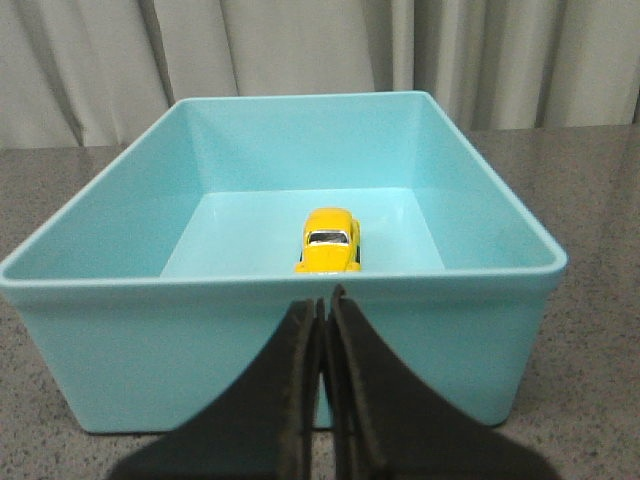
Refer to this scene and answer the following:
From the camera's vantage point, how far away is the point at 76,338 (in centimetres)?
21.4

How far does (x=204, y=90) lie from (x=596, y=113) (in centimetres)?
53.4

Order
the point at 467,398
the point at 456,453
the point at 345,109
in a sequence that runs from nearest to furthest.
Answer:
the point at 456,453 → the point at 467,398 → the point at 345,109

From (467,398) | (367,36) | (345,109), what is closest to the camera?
(467,398)

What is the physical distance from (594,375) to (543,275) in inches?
4.90

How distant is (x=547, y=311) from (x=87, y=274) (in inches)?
11.27

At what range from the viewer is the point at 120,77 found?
0.626 metres

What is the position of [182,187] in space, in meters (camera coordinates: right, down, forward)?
(-0.125, -0.027, 0.445)

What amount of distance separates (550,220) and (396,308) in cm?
29.3

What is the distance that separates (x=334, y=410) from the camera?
0.335 ft

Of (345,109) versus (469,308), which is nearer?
(469,308)

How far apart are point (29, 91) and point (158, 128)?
14.26 inches

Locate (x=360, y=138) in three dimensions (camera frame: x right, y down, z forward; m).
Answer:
(0.039, -0.078, 0.484)

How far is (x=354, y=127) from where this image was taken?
47.9cm

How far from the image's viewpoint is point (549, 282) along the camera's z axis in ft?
0.643

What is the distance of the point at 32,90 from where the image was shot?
25.33 inches

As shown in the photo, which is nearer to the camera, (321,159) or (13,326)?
(13,326)

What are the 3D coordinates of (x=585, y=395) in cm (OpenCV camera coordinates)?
(14.2, 9.5, 26.4)

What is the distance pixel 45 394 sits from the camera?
0.920 feet

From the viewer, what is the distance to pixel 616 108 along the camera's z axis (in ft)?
2.215

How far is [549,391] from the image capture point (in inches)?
10.56

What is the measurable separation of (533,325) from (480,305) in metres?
0.028

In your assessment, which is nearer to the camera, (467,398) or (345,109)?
(467,398)
